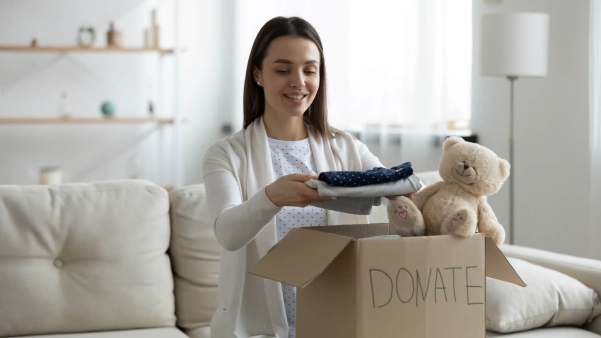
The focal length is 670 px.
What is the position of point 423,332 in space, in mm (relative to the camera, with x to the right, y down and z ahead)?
(171, 228, 929)

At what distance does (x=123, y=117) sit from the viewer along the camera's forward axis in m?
5.14

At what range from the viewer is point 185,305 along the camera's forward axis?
6.28 feet

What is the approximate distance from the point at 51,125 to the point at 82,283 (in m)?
3.51

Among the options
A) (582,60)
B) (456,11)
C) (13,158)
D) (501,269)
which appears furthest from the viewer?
(13,158)

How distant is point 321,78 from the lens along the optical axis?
150 cm

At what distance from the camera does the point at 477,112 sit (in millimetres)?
3518

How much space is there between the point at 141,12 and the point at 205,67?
0.64 metres

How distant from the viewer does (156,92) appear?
5168 millimetres

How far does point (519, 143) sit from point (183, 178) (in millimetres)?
2881

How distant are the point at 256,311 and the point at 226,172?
0.95 ft

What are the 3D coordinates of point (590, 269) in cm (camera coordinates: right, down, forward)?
(83, 29, 191)

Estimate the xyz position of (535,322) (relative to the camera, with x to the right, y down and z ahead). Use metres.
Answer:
(0.62, 0.40, 1.76)

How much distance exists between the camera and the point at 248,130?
1.47 metres

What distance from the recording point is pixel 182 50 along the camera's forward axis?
16.2ft

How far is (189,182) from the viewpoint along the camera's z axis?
5.37m

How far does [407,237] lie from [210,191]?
53 centimetres

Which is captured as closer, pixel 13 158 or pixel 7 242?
pixel 7 242

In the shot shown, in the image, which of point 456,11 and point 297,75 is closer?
point 297,75

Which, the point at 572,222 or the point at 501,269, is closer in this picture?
the point at 501,269

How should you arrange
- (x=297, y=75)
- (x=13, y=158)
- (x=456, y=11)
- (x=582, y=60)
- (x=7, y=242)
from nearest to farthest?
(x=297, y=75), (x=7, y=242), (x=582, y=60), (x=456, y=11), (x=13, y=158)

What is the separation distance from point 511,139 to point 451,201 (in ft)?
6.95

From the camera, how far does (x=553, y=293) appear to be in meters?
1.78
